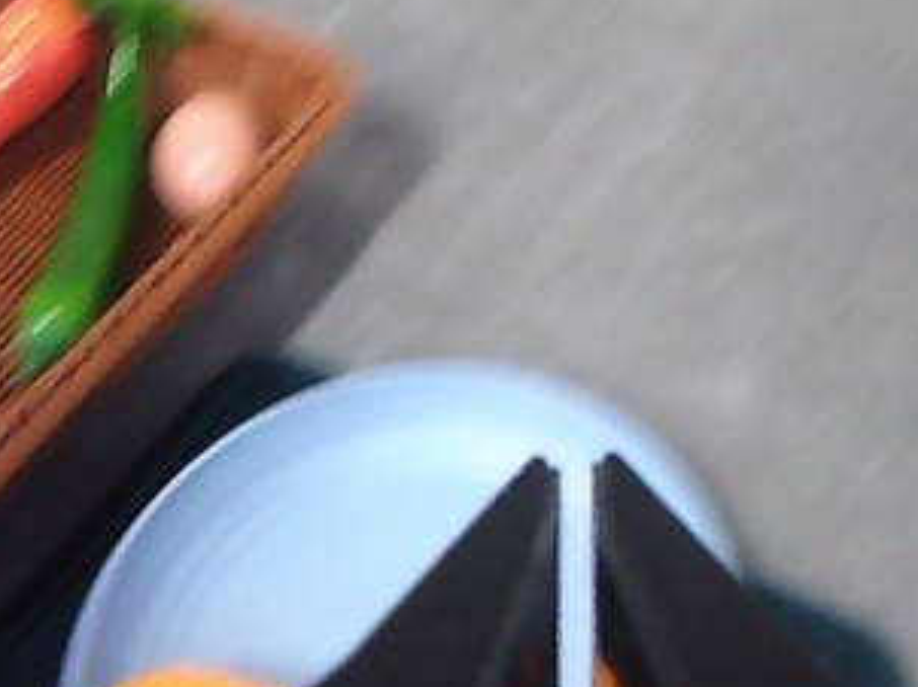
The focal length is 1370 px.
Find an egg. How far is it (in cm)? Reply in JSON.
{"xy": [202, 147], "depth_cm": 54.1}
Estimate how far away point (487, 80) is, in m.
0.654
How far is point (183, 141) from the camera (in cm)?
54.5
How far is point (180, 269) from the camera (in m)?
0.479
